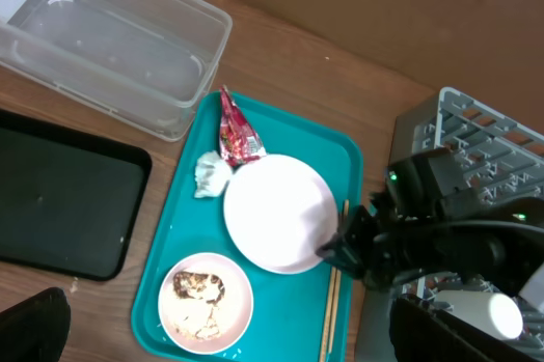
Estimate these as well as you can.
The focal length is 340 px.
Prompt: fingertips to the black tray at (21,188) under 0.98 metres? Return a boolean.
Response: True

Prompt: Please estimate the fingertips' distance from the small bowl at (204,262).
Response: The gap is 0.379 metres.

Prompt: what's the side-to-side gap from the fingers to the plate at (279,205)
Response: Just about 0.076 metres to the right.

Prompt: How far forward must the end effector still travel before its fingertips draw level with the plate at (279,205)?
Response: 0.399 metres more.

